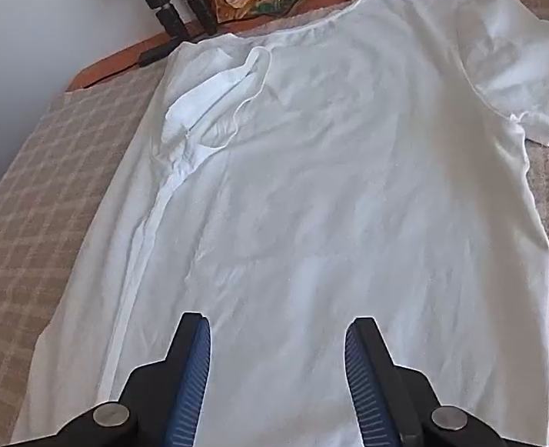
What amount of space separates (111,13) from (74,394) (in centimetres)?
52.4

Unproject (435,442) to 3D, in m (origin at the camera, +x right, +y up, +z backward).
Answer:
(0.028, -0.038, -0.072)

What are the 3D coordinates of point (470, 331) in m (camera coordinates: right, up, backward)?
(0.090, -0.051, -0.201)

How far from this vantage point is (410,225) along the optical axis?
9.74 inches

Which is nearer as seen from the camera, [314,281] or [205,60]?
[314,281]

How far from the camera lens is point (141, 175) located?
377 mm

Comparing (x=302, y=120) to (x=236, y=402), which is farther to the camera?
(x=302, y=120)

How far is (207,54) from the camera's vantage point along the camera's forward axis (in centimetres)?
42.3

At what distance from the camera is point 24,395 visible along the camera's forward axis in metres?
0.303

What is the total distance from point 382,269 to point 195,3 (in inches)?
15.39

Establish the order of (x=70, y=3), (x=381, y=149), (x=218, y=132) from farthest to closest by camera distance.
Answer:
1. (x=70, y=3)
2. (x=218, y=132)
3. (x=381, y=149)

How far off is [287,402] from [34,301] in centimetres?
25.7

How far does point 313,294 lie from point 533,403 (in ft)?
0.424

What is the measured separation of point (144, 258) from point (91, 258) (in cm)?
5.5

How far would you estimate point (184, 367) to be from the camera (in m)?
0.095

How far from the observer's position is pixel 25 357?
1.077 ft

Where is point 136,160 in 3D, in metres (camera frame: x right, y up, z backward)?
(-0.123, 0.055, -0.403)

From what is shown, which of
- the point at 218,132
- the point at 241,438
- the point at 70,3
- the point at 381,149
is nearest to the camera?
the point at 241,438

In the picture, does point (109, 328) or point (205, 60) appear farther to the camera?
point (205, 60)

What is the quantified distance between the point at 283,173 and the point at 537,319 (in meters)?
0.188

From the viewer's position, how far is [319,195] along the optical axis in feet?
0.949

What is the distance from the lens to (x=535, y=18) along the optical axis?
0.926 feet

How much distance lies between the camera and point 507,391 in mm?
176
